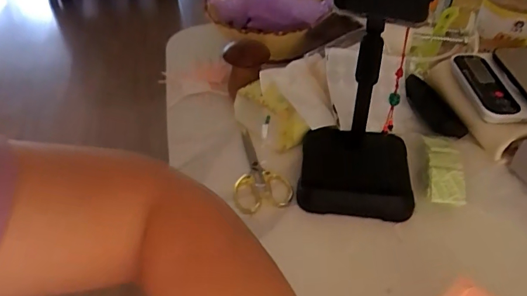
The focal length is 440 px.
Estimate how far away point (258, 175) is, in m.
0.505
